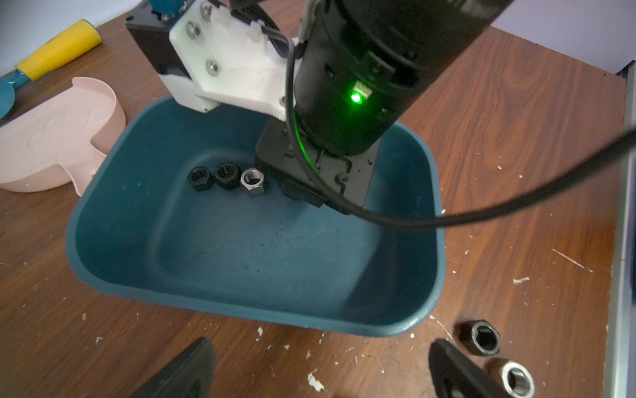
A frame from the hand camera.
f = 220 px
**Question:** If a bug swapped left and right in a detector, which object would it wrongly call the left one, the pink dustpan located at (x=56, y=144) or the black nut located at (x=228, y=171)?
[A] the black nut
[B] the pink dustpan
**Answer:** A

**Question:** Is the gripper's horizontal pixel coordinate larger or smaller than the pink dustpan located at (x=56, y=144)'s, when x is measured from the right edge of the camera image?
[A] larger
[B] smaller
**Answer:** B

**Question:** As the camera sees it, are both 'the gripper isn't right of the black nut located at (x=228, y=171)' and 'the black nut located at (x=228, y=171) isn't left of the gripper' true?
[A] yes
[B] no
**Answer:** B

